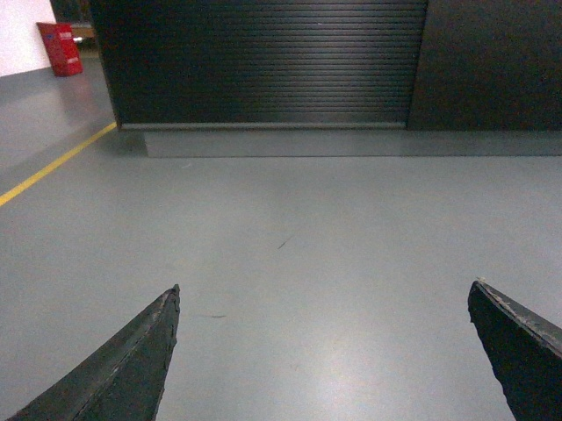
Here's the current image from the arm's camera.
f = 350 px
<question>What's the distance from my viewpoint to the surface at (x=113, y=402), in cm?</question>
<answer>6.9 cm</answer>
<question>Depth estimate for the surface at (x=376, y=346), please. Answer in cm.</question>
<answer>77.7 cm</answer>
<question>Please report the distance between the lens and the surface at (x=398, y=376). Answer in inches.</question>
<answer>28.0 in</answer>
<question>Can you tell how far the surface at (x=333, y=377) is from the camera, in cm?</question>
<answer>72.9 cm</answer>
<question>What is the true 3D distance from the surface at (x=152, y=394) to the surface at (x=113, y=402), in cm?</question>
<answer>1.7 cm</answer>
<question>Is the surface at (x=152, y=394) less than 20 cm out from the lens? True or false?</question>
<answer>true</answer>
